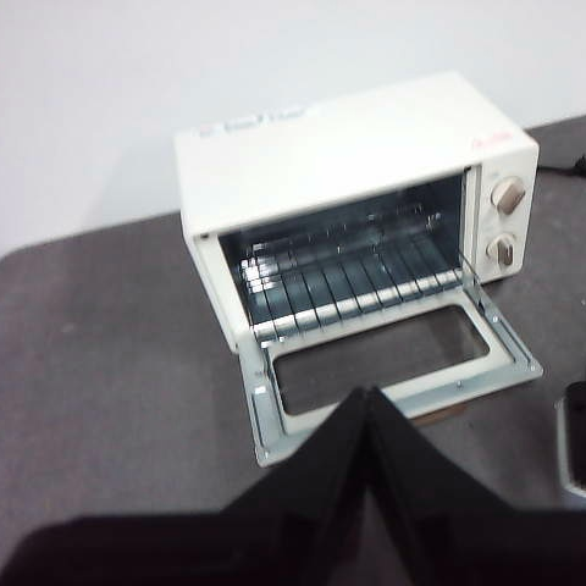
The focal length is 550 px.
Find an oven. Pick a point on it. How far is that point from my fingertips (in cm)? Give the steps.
Where the fingertips would meet: at (365, 405), depth ≈ 13.3 cm
Oven: at (358, 133), depth ≈ 60.8 cm
Forward = object depth - fingertip depth = 60.8 - 13.3 = 47.5 cm
Right of the fingertips ≈ -0.9 cm
Down from the fingertips ≈ -20.2 cm
Distance = √(forward² + right² + down²) = √(47.5² + (-0.9)² + (-20.2)²) = 51.6 cm
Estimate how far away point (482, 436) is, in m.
0.56
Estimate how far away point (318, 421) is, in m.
0.54
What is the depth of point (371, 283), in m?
0.68
